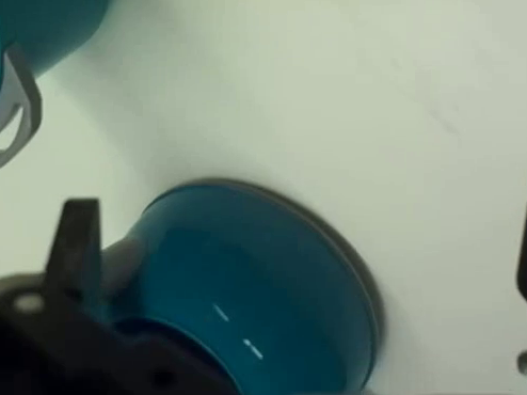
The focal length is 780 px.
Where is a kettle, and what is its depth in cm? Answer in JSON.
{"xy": [256, 285], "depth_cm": 29.9}
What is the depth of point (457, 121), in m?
0.270
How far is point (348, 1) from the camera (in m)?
0.270
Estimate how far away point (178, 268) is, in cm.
30.7
